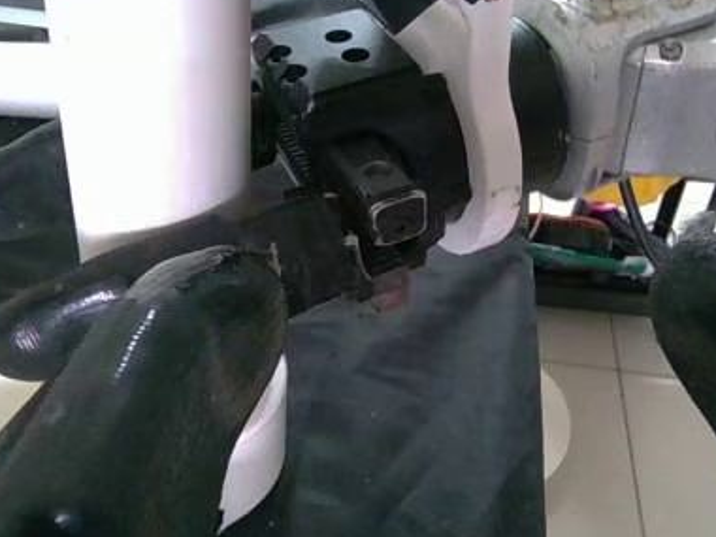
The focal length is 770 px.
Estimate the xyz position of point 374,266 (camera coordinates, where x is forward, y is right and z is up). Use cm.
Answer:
(17.8, 0.4, 0.1)

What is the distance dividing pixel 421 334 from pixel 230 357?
0.724ft

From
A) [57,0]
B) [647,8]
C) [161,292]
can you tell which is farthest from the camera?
[647,8]

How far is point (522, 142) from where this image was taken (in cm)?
19.5

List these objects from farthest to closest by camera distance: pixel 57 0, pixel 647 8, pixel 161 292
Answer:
pixel 647 8 → pixel 57 0 → pixel 161 292

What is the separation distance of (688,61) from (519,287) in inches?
6.04

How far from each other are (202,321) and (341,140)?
0.322ft

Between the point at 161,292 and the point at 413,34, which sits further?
the point at 413,34

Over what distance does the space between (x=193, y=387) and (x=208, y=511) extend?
0.046 feet

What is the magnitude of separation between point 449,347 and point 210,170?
16.1 centimetres

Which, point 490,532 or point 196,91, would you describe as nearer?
point 196,91

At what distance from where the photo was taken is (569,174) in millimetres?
208

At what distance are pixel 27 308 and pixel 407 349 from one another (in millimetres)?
165

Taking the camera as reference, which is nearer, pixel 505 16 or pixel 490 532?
pixel 505 16

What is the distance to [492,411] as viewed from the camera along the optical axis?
10.65 inches

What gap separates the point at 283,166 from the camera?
185 millimetres

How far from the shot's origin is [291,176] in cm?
18.4

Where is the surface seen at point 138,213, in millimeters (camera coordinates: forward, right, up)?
(159, -44, 11)

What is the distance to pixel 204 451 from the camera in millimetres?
79

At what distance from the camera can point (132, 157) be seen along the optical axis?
0.499ft

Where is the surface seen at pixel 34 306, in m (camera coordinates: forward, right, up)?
(0.158, -0.065, -0.007)

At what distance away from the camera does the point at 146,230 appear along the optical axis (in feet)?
0.53

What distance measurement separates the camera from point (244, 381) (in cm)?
9.2
